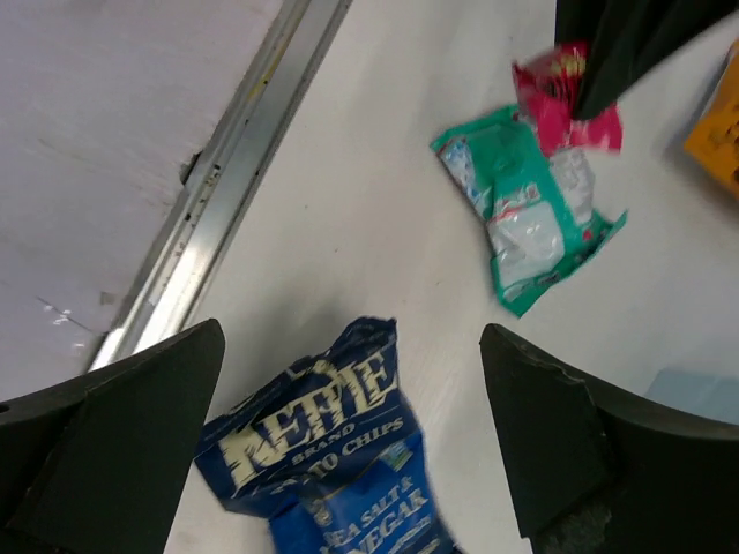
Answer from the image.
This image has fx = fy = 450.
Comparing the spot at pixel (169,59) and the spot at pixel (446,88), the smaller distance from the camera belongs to the spot at pixel (169,59).
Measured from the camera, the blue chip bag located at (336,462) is 0.278 meters away.
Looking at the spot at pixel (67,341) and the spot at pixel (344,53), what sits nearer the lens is the spot at pixel (67,341).
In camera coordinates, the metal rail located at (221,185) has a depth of 0.318 meters.
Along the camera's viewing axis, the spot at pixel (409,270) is 0.354 meters out.
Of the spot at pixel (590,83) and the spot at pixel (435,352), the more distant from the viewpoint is the spot at pixel (435,352).
